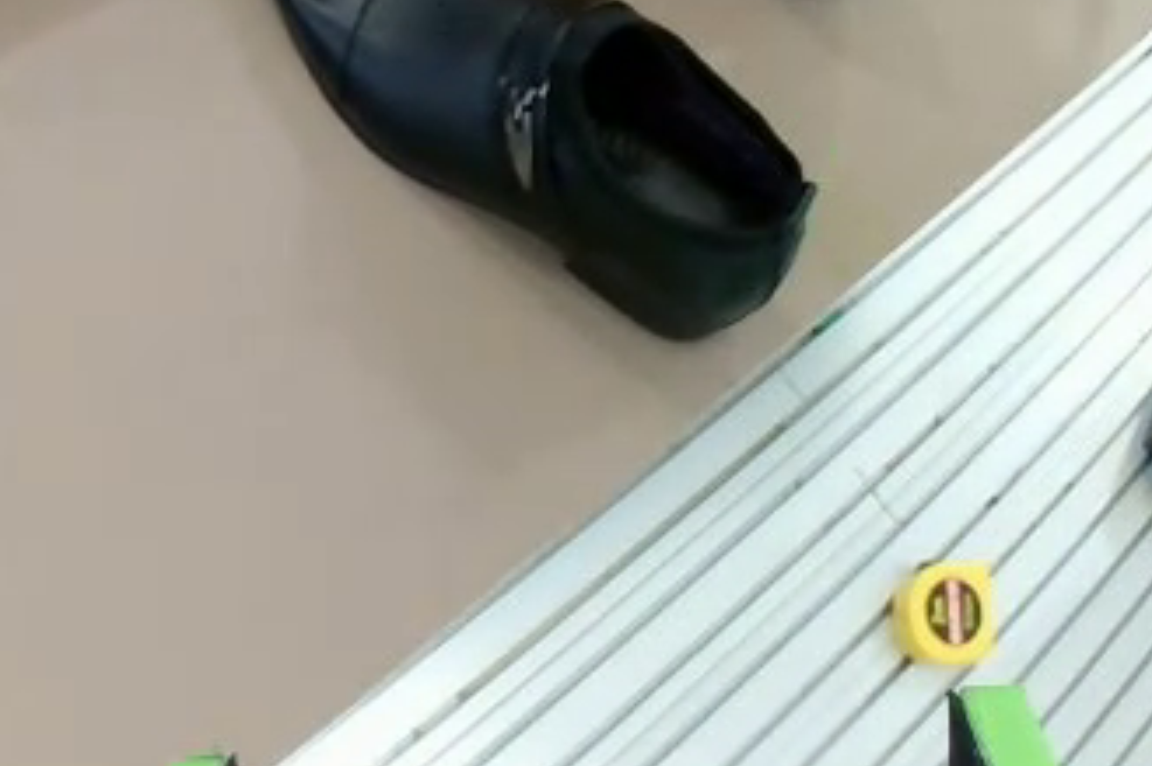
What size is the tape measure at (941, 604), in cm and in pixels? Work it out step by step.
Physical size ≈ 5.8 cm
Endpoints: (941, 564), (941, 666)
Size in the image = 666 − 564 = 102 px
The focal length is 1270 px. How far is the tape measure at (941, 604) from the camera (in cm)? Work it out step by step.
Depth = focal length × physical size ÷ size in the image = 1270 × 5.8 ÷ 102 = 72.2 cm
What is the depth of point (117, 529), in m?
0.464
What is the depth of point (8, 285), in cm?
47.4
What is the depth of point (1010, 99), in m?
0.668
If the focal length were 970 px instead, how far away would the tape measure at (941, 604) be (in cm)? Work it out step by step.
Depth = focal length × physical size ÷ size in the image = 970 × 5.8 ÷ 102 = 55.2 cm
